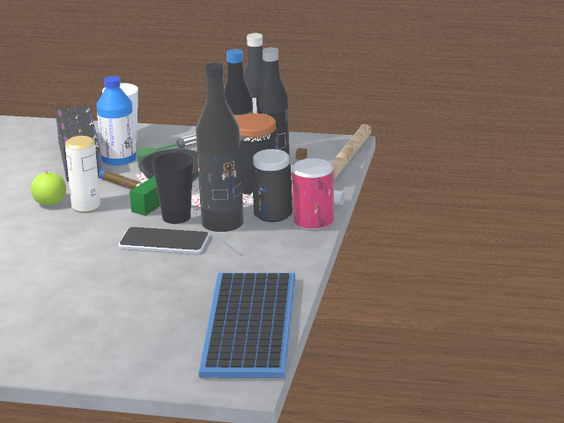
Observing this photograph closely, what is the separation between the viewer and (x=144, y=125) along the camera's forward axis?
123.54 inches

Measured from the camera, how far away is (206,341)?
7.726 feet

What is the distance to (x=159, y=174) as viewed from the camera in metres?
2.69

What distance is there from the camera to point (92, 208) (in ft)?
9.15

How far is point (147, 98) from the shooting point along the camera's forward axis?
17.827 feet

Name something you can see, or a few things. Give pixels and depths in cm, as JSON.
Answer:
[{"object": "screwdriver", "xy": [182, 143], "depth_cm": 302.0}, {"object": "bottle", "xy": [218, 159], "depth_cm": 264.3}]

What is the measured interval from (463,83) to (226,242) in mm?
2948

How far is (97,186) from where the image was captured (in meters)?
2.78

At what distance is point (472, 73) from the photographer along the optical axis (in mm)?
5548

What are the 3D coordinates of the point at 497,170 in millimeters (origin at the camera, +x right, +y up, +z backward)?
(681, 130, -4818)

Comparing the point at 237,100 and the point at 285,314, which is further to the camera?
the point at 237,100

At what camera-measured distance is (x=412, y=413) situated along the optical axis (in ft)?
11.95

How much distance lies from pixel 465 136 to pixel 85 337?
2849 mm

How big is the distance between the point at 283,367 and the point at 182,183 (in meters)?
0.53

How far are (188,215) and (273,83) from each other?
31.7 centimetres

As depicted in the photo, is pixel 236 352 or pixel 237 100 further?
pixel 237 100

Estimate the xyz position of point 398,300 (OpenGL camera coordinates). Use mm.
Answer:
(315, -242, -4115)
